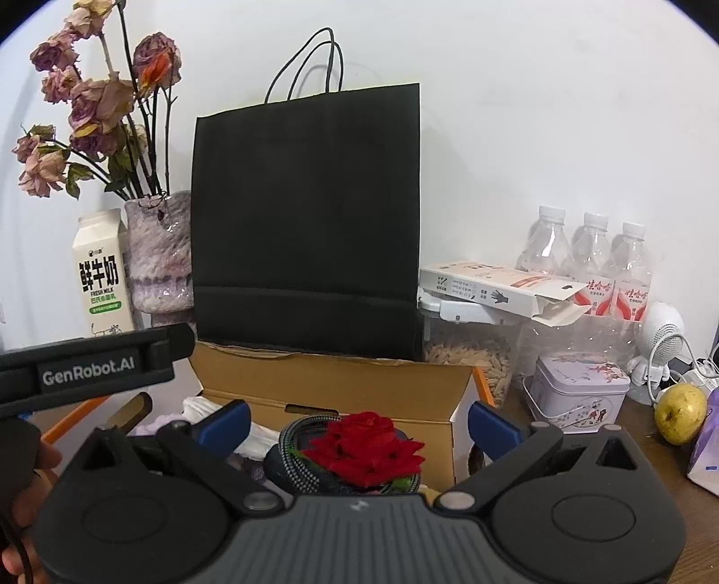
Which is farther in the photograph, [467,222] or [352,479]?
[467,222]

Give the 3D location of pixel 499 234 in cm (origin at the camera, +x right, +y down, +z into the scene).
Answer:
(17.0, -10.9, 37.5)

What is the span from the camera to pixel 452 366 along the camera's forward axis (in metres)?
0.302

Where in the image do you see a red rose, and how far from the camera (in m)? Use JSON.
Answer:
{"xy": [364, 449], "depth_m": 0.160}

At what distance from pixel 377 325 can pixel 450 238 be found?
6.26 inches

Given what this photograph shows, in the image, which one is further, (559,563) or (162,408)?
(162,408)

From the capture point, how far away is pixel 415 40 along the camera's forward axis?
30.4 centimetres

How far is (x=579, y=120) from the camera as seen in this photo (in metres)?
0.295

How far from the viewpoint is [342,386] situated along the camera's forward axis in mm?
328

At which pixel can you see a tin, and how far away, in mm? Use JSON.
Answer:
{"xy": [579, 395], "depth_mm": 276}

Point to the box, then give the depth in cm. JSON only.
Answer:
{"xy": [332, 382], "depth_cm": 32.8}

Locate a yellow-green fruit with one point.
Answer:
(678, 413)

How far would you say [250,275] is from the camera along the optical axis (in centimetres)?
33.5

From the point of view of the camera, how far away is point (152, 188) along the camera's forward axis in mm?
315

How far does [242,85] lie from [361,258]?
1.088 feet

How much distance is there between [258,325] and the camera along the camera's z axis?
34.9 cm

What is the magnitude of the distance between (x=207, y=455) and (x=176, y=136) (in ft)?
1.750

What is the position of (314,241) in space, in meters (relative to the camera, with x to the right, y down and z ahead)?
(-0.044, -0.078, 0.308)

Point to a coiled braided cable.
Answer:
(292, 449)

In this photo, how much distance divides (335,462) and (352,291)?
185 millimetres

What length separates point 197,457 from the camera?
0.225 ft

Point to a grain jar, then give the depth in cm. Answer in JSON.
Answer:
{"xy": [472, 354], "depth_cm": 32.6}

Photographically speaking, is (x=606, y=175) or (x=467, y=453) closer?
(x=467, y=453)
